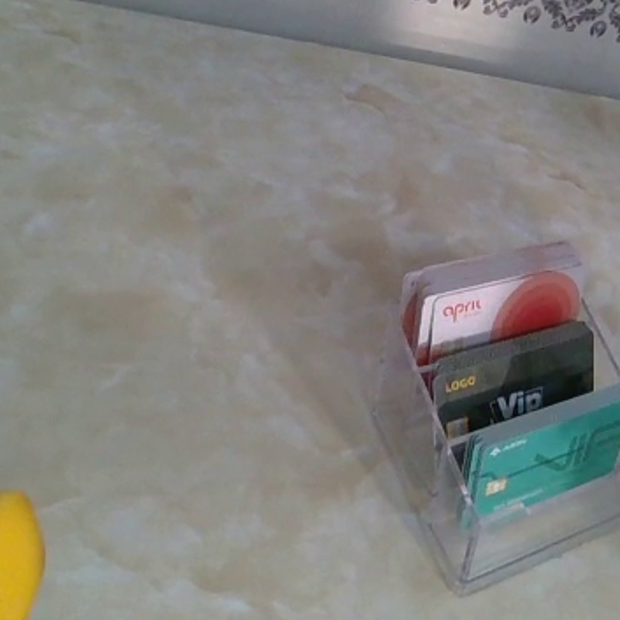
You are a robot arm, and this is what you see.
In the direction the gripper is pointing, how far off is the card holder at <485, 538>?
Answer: Approx. 15.2cm
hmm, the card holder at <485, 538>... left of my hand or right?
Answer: Right
